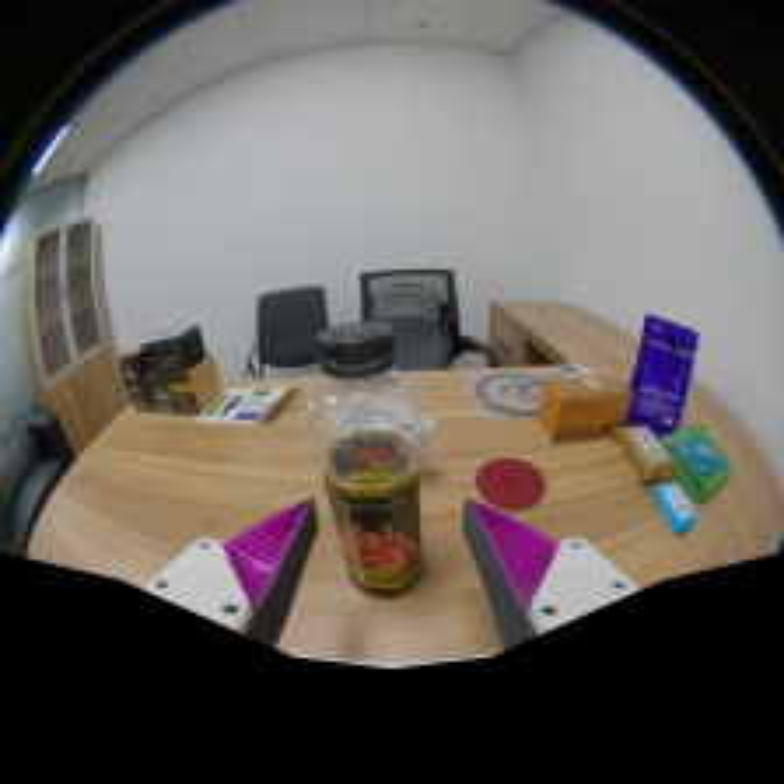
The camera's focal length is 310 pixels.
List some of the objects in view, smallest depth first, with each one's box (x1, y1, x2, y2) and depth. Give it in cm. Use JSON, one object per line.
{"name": "plastic bottle", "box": [308, 322, 434, 595], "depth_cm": 15.6}
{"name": "red round coaster", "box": [476, 458, 546, 511], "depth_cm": 34.2}
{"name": "orange cardboard box", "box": [536, 374, 634, 441], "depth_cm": 37.4}
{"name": "black box", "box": [144, 326, 206, 374], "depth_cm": 47.2}
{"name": "black office chair", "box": [360, 270, 500, 371], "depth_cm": 117.5}
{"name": "black office chair", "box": [245, 287, 329, 378], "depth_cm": 143.1}

